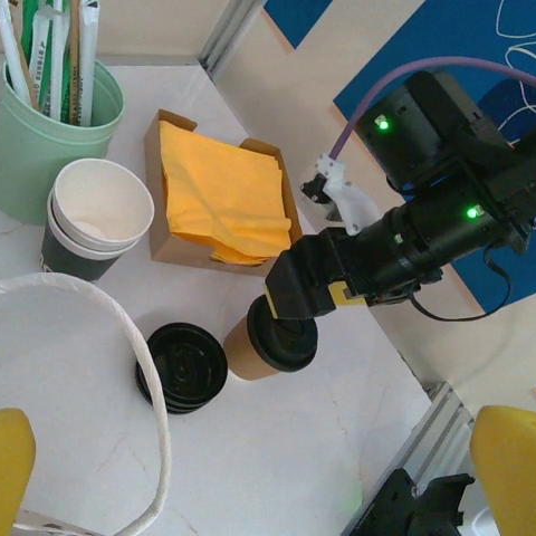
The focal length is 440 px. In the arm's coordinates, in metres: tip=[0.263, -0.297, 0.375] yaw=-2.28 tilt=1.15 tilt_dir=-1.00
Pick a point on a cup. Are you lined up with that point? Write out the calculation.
Cup: pixel (103, 206)
Going straight down, the gripper lands: below the image
Offset right in the image ≈ -0.004 m
Offset up in the image ≈ 0.269 m
Image right, in the arm's axes = (cos(yaw), sin(yaw)) = (cos(-2.28), sin(-2.28)) = (-0.651, -0.759)
Image up, in the arm's axes = (-sin(yaw), cos(yaw)) = (0.759, -0.651)
Move = offset right · image right + offset up · image up = -0.004 · (-0.651, -0.759) + 0.269 · (0.759, -0.651) = (0.207, -0.172) m
New position = tip + move = (0.263, -0.297) + (0.207, -0.172) = (0.470, -0.469) m
Length of the move = √(0.207² + (-0.172)²) = 0.269 m
Lined up (within 0.02 m)? 0.269 ≥ 0.02, so no
